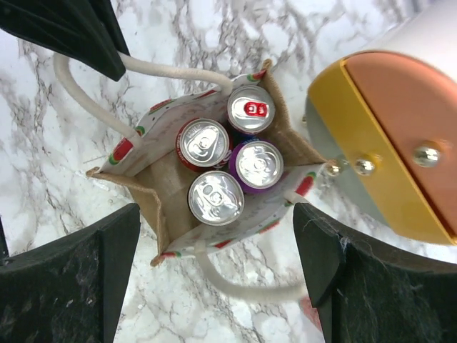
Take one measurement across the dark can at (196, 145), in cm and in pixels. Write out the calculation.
Real span ≈ 6.0 cm
Opposite edges: (176, 149), (230, 139)
Span in the image = √((230 − 176)² + (149 − 139)²) = 55 px
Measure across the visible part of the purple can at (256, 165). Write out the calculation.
Real span ≈ 5.9 cm
Opposite edges: (240, 143), (272, 186)
Span in the image = √((272 − 240)² + (186 − 143)²) = 54 px
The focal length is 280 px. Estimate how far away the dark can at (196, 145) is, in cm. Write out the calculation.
Distance from the camera = focal length × real span / span in the image = 280 × 6.0 / 55 = 30.5 cm
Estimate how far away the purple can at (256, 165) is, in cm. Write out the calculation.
Distance from the camera = focal length × real span / span in the image = 280 × 5.9 / 54 = 30.6 cm
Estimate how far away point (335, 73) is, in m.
0.29
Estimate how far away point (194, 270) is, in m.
0.41
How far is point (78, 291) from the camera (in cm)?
8.5
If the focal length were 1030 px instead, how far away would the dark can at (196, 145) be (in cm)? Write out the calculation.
Distance from the camera = focal length × real span / span in the image = 1030 × 6.0 / 55 = 112.4 cm
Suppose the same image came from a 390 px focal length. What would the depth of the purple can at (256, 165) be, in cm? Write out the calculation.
Distance from the camera = focal length × real span / span in the image = 390 × 5.9 / 54 = 42.6 cm
